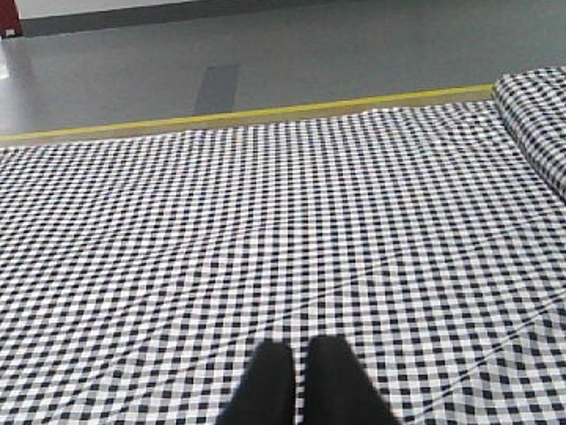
Input: Check whether the distance from the camera to the spot at pixel (184, 211) exceeds 2 m.
Output: no
Input: Need the closer of the spot at pixel (401, 383) and the spot at pixel (312, 189) to the camera.
Output: the spot at pixel (401, 383)
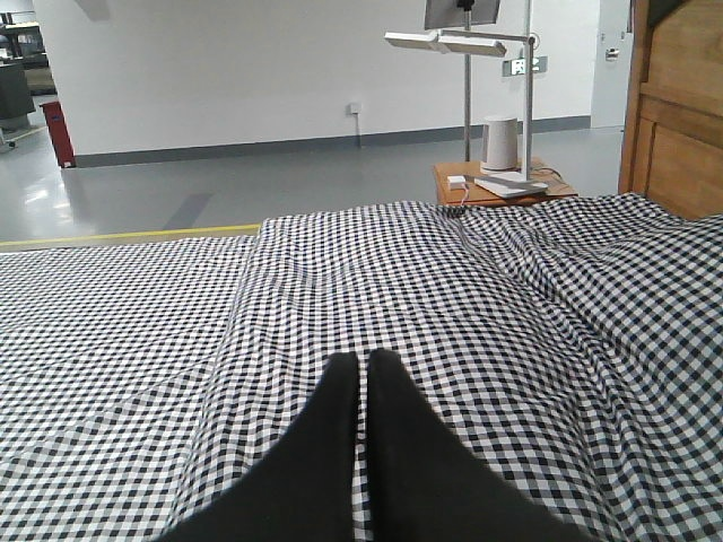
Input: Check whether the distance from the camera to the spot at pixel (638, 168) exceeds 0.96 m.
Output: yes
Input: Need the closer of the spot at pixel (347, 315) and the spot at pixel (87, 278) to the camera.
Output: the spot at pixel (347, 315)
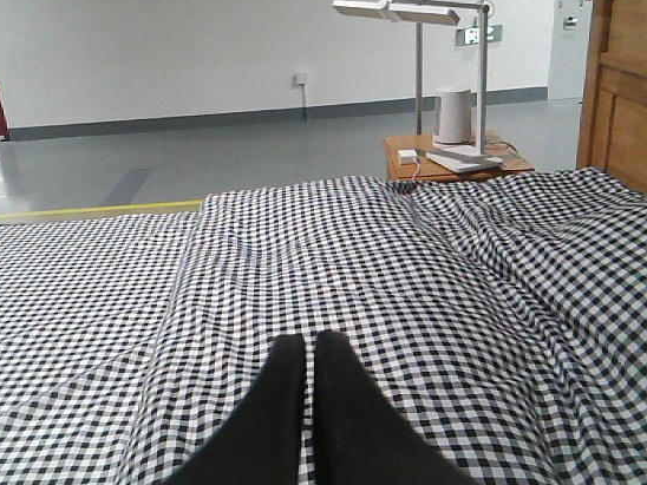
Input: Check whether the distance from the camera to the spot at pixel (472, 372) exceeds 0.9 m.
Output: no
Input: Need the closer of the spot at pixel (181, 292) and the spot at pixel (110, 242) to the camera.
Output: the spot at pixel (181, 292)
